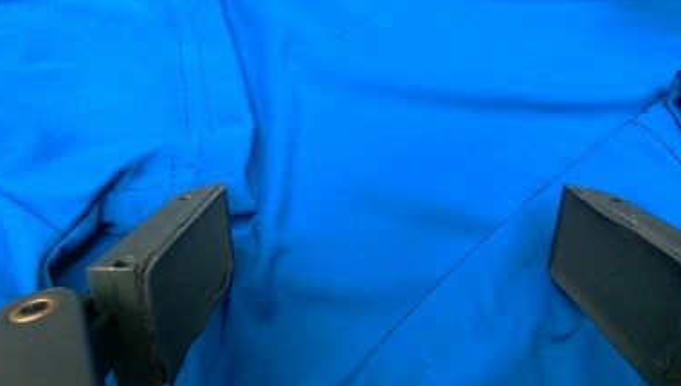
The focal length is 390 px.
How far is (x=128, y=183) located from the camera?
0.120m

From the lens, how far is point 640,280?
69 mm

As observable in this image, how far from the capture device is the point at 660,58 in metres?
0.140

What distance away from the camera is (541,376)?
0.095 meters

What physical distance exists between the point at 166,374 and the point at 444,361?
0.204ft

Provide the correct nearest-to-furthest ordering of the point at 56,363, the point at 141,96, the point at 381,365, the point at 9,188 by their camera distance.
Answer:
the point at 56,363
the point at 381,365
the point at 9,188
the point at 141,96

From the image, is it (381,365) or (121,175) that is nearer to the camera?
(381,365)

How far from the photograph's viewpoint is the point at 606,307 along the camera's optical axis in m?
0.079

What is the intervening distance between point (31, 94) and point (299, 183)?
0.343 feet

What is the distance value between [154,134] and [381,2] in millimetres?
99

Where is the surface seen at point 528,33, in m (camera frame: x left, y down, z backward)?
(-0.074, -0.063, -0.149)

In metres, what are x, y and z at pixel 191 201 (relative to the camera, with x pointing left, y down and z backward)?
(0.033, 0.002, -0.088)

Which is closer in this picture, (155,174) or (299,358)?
(299,358)

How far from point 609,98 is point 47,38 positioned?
8.30 inches

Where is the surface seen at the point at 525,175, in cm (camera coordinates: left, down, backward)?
(-5.8, -0.5, -12.0)

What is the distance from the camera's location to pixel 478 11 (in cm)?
15.3

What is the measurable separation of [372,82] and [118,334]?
104 millimetres

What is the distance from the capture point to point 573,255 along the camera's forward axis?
0.088 m

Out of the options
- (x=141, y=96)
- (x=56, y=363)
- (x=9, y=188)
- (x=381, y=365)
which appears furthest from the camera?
(x=141, y=96)

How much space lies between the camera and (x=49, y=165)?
122mm

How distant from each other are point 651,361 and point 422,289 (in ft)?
0.162

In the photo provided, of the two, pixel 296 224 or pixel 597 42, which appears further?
pixel 597 42

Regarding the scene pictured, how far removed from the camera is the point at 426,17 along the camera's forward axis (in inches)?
5.98
